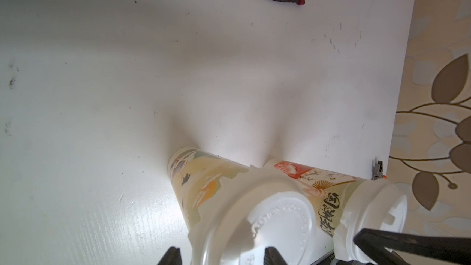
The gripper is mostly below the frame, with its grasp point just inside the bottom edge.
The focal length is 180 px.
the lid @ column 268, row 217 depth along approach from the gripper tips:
0.8 inches
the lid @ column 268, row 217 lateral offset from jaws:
right by 1.1 inches
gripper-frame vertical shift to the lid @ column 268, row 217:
up by 0.2 inches
